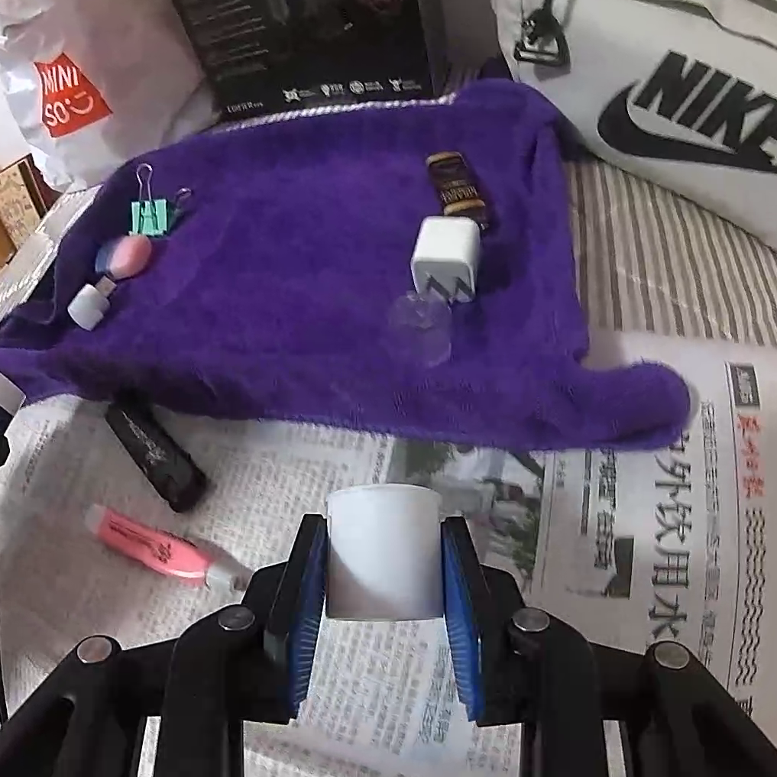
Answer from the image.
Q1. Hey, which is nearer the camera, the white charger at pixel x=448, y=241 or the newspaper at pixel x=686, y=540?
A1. the newspaper

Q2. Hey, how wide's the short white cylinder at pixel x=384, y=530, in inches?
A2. 1.0 in

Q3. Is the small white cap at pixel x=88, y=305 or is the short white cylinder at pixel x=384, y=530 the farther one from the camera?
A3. the small white cap

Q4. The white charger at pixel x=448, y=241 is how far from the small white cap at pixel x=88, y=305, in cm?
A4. 22.3 cm

